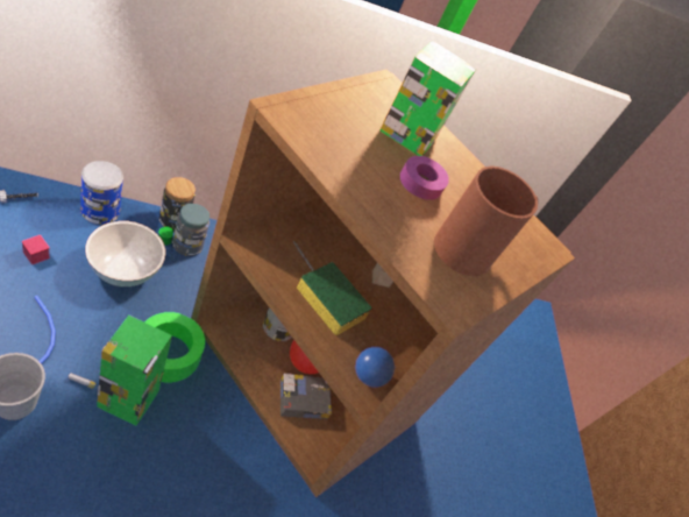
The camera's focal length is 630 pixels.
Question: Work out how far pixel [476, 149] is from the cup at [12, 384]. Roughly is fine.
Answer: about 114 cm

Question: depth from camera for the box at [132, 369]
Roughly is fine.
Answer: about 93 cm

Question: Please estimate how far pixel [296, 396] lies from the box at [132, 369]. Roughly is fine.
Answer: about 32 cm

